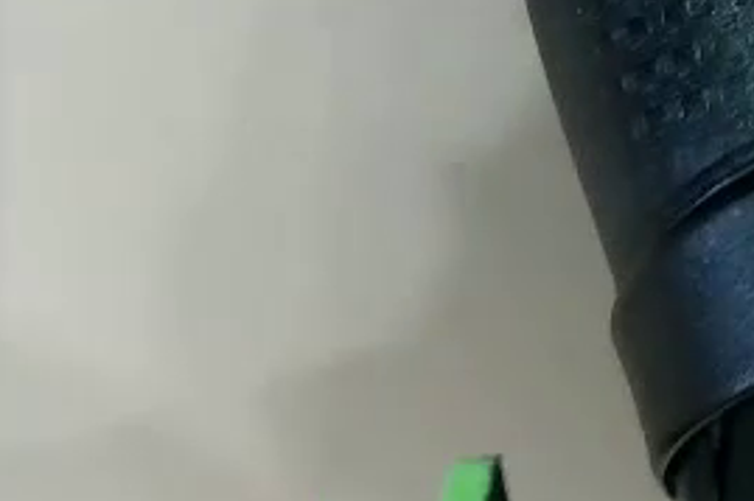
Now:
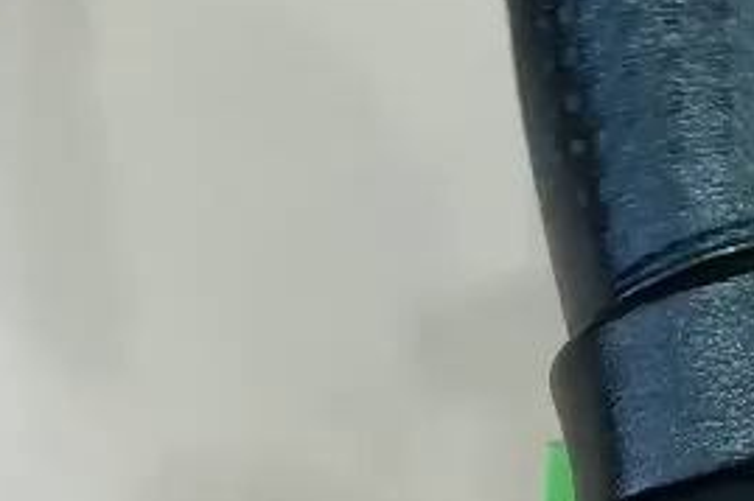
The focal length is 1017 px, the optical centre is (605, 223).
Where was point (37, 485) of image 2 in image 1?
out of view
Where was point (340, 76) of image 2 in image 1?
out of view
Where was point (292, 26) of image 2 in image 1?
out of view
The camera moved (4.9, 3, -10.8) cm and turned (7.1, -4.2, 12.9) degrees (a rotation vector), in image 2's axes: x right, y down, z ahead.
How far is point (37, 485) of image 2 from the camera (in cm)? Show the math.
Match in image 1: out of view, so can't triangulate
Depth ≈ 30.5 cm
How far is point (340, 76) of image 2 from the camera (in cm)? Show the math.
Match in image 1: out of view, so can't triangulate
Depth ≈ 29.1 cm
